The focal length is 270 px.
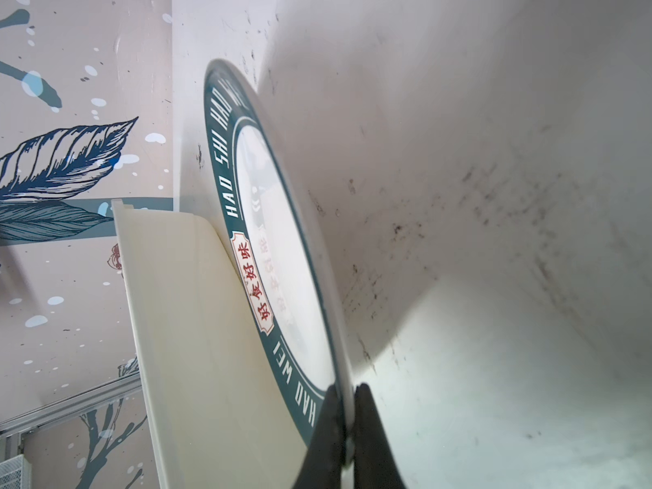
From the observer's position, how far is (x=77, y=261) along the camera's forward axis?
55.8 cm

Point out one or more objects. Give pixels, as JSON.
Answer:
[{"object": "plate", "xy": [281, 253]}]

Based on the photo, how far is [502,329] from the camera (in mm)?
89

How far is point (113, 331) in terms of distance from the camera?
0.73m

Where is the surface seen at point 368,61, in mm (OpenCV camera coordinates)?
(19, -75, 118)

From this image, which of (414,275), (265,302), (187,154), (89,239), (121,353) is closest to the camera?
(414,275)

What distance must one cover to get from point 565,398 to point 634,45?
0.290 feet

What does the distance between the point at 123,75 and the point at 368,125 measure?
17.03 inches

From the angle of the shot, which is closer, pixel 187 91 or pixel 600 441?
pixel 600 441

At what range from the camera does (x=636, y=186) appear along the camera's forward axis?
0.06 m

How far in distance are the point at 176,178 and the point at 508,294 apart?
1.706ft

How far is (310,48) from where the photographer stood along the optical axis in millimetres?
149

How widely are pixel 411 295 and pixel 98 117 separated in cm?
50.6

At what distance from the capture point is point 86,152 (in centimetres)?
44.2

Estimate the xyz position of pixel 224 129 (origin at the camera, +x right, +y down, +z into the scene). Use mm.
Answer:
(-58, -63, 164)

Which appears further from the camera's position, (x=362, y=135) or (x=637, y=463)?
(x=362, y=135)

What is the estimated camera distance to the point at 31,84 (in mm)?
366

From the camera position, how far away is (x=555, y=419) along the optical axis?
3.16 inches
